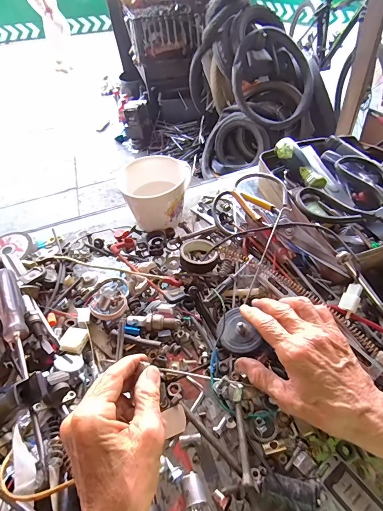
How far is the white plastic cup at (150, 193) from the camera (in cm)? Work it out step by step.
Edges: (155, 154), (155, 231)
Actual span ≈ 11.7 cm
Apparent span = 231 - 154 = 77 px
Focal length ≈ 310 px
Depth = focal length × actual span / apparent span = 310 × 11.7 / 77 = 47.1 cm
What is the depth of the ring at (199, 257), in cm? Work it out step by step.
Edges: (179, 257), (219, 257)
Actual span ≈ 5.5 cm
Apparent span = 219 - 179 = 40 px
Depth = focal length × actual span / apparent span = 310 × 5.5 / 40 = 42.6 cm
